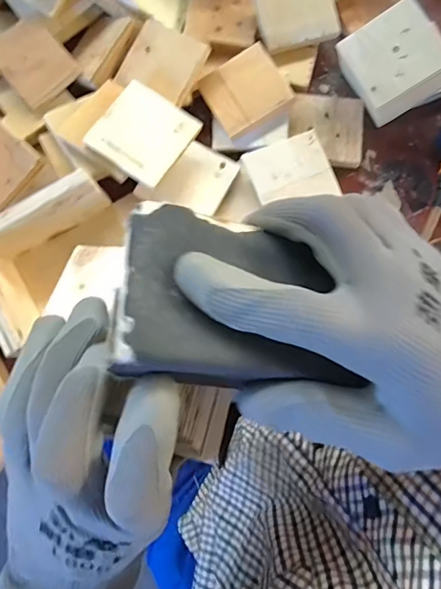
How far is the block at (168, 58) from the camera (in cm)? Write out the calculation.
Endpoints: (130, 48), (200, 78)
True size ≈ 8.7 cm
Size in pixels = √((200 - 130)² + (78 - 48)²) = 76 px
Focal length ≈ 450 px
Depth = focal length × true size / size in pixels = 450 × 8.7 / 76 = 51.5 cm
